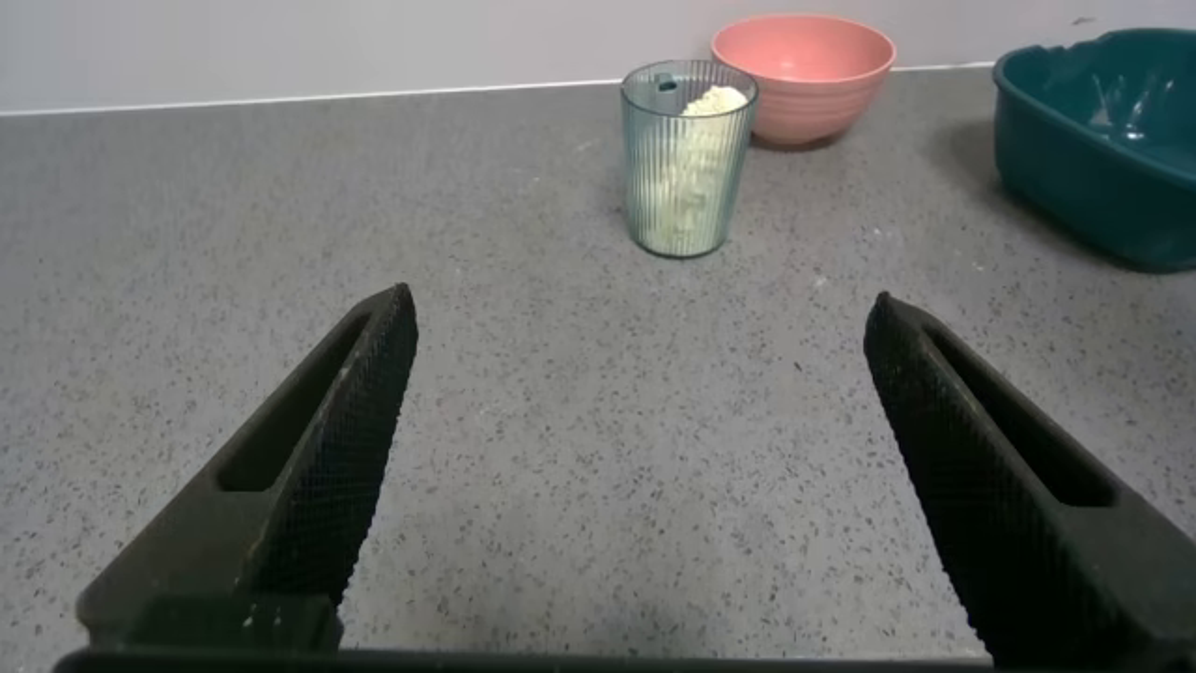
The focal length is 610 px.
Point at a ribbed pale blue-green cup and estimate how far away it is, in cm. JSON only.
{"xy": [686, 150], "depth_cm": 36.1}
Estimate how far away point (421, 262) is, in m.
0.435
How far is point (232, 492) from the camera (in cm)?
7.4
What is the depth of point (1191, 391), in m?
0.324
